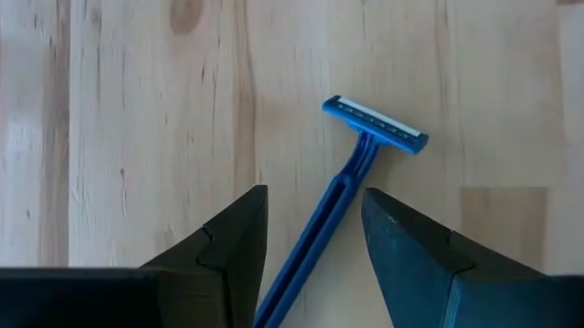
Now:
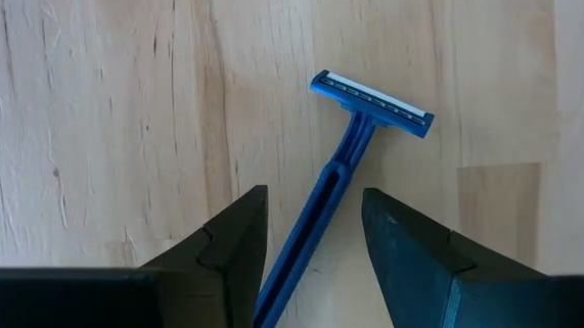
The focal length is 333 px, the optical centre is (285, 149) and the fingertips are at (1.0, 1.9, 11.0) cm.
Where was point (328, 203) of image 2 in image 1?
[335, 209]
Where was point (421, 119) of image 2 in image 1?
[415, 138]
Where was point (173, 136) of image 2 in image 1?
[211, 147]
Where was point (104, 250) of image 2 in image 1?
[152, 238]
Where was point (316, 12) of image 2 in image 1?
[333, 47]
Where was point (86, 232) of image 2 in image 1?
[140, 221]
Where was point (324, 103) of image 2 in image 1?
[337, 123]
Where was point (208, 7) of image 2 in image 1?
[245, 44]
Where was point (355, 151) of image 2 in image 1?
[362, 166]
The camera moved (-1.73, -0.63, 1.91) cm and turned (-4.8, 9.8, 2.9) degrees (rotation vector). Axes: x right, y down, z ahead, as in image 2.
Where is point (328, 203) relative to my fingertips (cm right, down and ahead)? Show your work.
Match in image 1: (335, 209)
Lens distortion: small
Without the rotation = (335, 209) rotated by (4.8, -9.8, -2.9) degrees = (280, 179)
Shift in x = 280 - 328 = -48 px
Pixels from centre = 280 - 285 = -5 px
Depth = (focal length * move right - pixels from centre * move ahead) / shift = (333 * (-1.73) - (-5) * 1.91) / (-48) = (-576.09 - (-9.55)) / (-48) = -566.54 / (-48) = 11.8 cm
Right of the camera = (x - centre x) * depth / focal length = (328 - 285) * 11.8 / 333 = 1.5 cm
Down from the camera = (y - centre y) * depth / focal length = (203 - 149) * 11.8 / 333 = 1.9 cm
Offset = (right, down, depth) - fingertips = (1.5, 1.9, 11.8) - (1.0, 1.9, 11.0) = (0.5, 0.0, 0.8) cm
If I closed now, would that point be between the fingertips? maybe
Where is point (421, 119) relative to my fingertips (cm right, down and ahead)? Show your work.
Match in image 1: (415, 138)
Lens distortion: small
Without the rotation = (415, 138) rotated by (4.8, -9.8, -2.9) degrees = (352, 106)
Shift in x = 352 - 421 = -69 px
Pixels from centre = 352 - 285 = 67 px
Depth = (focal length * move right - pixels from centre * move ahead) / shift = (333 * (-1.73) - 67 * 1.91) / (-69) = (-576.09 - 127.97) / (-69) = -704.06 / (-69) = 10.2 cm
Right of the camera = (x - centre x) * depth / focal length = (421 - 285) * 10.2 / 333 = 4.2 cm
Down from the camera = (y - centre y) * depth / focal length = (119 - 149) * 10.2 / 333 = -0.9 cm
Offset = (right, down, depth) - fingertips = (4.2, -0.9, 10.2) - (1.0, 1.9, 11.0) = (3.2, -2.8, -0.8) cm
If I closed now, would that point be between the fingertips? no
